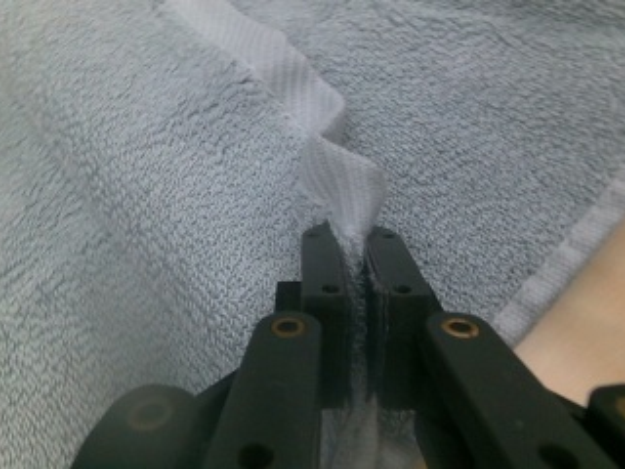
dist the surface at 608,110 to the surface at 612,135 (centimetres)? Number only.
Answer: 1.0
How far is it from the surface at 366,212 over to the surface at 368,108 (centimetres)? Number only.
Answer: 5.2
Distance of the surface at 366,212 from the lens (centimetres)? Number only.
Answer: 10.9
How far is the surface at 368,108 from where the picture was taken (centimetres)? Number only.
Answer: 14.4
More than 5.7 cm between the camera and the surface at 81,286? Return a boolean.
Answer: True
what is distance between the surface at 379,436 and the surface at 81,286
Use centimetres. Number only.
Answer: 9.8
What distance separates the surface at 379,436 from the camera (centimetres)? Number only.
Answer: 8.7
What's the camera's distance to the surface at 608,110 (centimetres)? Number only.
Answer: 11.8
